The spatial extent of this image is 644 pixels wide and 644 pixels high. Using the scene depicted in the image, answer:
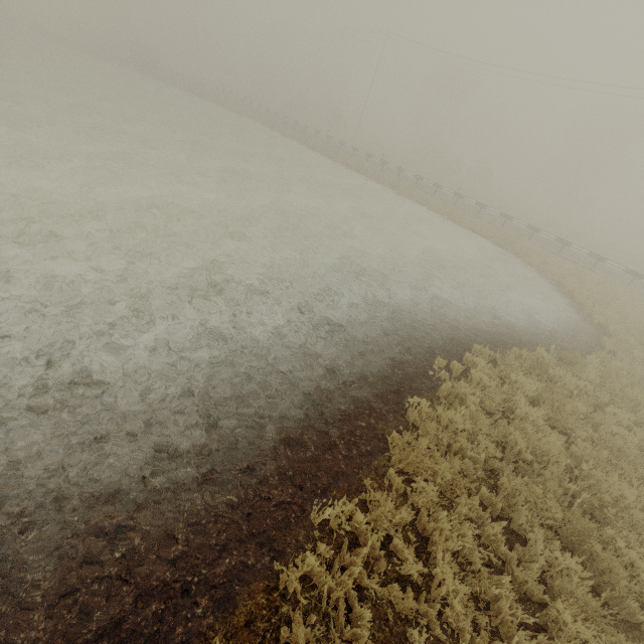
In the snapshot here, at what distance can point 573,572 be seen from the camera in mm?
4098

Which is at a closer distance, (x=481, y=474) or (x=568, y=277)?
(x=481, y=474)

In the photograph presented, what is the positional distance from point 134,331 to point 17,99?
22630 millimetres

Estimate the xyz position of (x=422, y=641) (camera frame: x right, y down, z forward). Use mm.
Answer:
(994, 3172, 3197)

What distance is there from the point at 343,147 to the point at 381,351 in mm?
32827

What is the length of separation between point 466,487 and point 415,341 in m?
3.85

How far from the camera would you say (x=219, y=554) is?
364 centimetres

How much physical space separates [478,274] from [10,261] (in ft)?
52.3

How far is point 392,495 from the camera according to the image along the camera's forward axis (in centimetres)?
468

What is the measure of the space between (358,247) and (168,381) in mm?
9880

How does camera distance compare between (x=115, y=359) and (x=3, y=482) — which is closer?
(x=3, y=482)

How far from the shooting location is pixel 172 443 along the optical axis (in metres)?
4.57

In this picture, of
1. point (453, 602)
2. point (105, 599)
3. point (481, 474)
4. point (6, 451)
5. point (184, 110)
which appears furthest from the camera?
point (184, 110)

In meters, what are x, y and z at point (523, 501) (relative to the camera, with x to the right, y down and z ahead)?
(3.04, 2.71, 4.86)

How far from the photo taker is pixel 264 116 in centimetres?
3488

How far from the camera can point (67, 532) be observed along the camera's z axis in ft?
11.4

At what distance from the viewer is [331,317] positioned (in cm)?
833

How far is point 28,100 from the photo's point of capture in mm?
18969

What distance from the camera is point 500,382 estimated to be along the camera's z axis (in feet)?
25.7

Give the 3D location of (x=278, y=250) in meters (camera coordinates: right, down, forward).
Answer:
(-1.50, -2.47, 11.05)

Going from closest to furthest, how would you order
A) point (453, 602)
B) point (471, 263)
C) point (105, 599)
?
point (105, 599) < point (453, 602) < point (471, 263)

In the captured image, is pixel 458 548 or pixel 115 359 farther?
pixel 115 359
